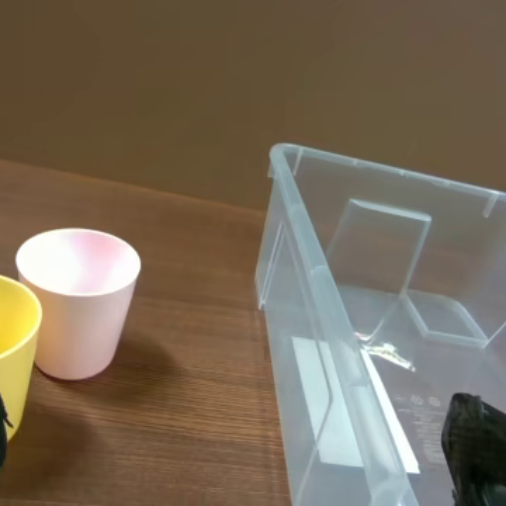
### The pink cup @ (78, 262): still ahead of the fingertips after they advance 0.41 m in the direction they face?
no

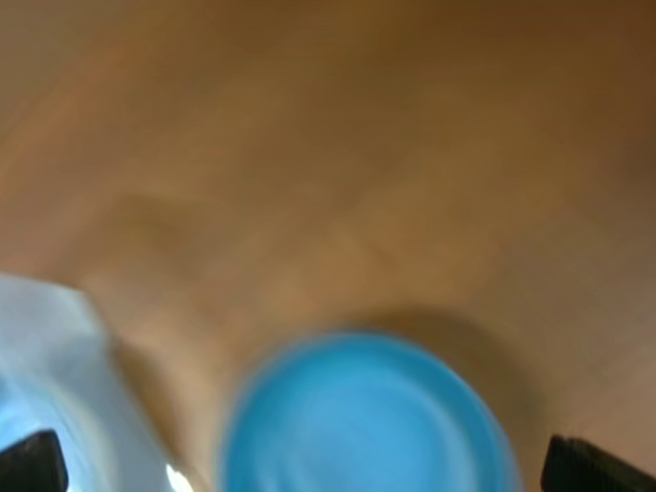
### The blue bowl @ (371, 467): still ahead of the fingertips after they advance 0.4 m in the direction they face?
no

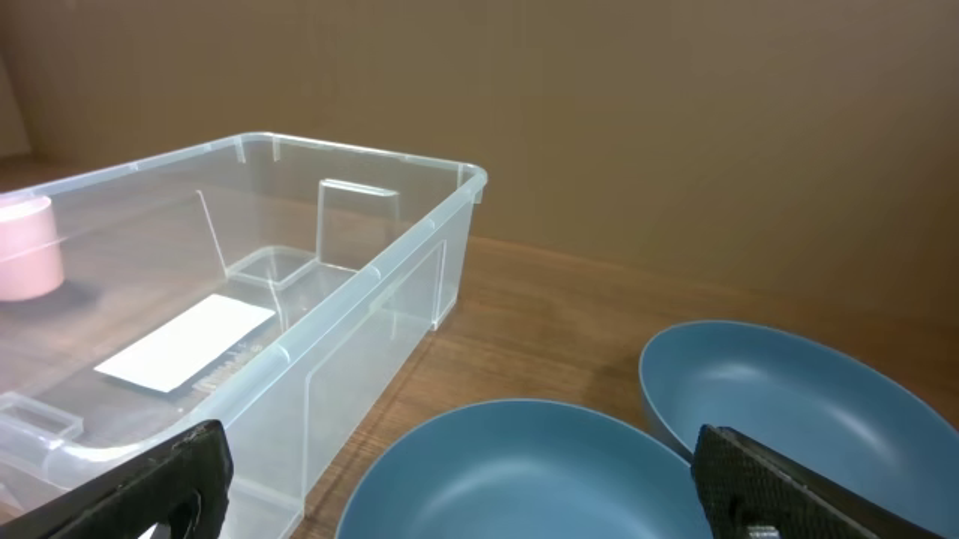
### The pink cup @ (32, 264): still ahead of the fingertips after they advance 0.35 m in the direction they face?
no

